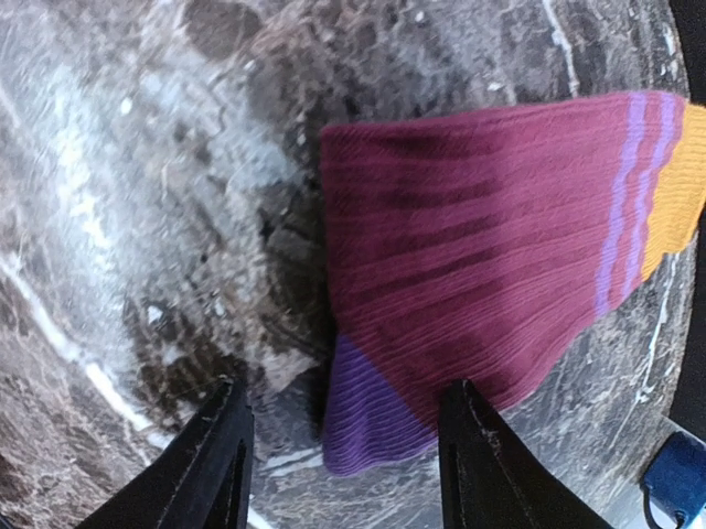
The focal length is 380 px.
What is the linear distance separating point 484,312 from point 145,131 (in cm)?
8.9

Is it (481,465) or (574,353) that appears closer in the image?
(481,465)

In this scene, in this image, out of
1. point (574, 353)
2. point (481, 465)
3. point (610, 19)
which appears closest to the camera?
point (481, 465)

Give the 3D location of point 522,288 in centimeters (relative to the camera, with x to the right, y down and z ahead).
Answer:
(4.8, 0.6, 9.4)

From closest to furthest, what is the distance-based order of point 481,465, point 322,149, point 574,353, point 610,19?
1. point 481,465
2. point 322,149
3. point 610,19
4. point 574,353

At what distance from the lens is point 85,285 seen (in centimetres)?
7.4

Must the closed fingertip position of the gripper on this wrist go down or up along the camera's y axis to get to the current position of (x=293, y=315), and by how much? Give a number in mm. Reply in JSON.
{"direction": "up", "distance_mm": 18}

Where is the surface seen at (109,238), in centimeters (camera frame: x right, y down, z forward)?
(-5.2, -0.6, 7.3)

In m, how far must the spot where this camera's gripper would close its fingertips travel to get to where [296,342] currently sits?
0.022

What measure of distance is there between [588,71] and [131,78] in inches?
5.47

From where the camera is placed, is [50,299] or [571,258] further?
[571,258]

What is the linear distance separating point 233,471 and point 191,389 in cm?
2.9

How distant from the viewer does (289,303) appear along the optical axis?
0.091m

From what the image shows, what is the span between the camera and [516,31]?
8.9 centimetres

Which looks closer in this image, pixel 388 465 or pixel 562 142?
pixel 562 142

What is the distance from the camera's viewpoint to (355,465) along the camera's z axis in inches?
3.81

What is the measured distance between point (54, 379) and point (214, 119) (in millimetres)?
78

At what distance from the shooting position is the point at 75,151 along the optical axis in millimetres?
65

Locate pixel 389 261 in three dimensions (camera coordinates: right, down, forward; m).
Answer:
(0.010, -0.001, 0.080)

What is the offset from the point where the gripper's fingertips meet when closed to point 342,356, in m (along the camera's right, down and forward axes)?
(-0.001, -0.008, 0.007)

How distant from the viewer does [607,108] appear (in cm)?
8.0

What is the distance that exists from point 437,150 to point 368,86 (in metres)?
0.025

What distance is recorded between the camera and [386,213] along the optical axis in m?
0.076

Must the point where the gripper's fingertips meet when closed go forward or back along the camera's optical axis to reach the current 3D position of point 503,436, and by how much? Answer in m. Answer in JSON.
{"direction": "back", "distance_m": 0.026}

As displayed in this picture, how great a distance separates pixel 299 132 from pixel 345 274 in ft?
0.109

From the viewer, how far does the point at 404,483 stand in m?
0.127

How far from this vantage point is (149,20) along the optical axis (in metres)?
0.062
